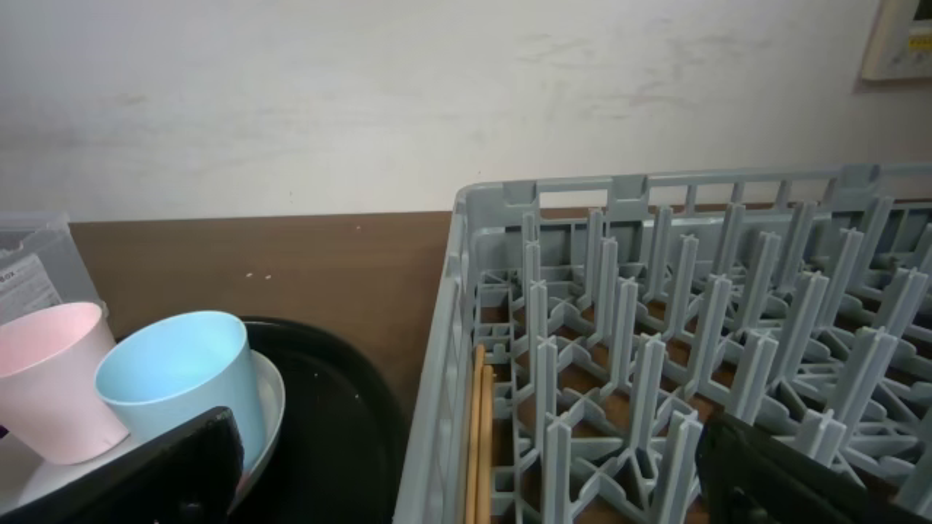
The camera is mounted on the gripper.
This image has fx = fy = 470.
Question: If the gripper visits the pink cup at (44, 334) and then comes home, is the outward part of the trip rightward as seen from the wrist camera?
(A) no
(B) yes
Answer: A

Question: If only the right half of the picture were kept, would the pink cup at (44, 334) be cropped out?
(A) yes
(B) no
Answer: A

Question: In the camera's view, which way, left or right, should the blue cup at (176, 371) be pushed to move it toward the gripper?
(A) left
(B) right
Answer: B

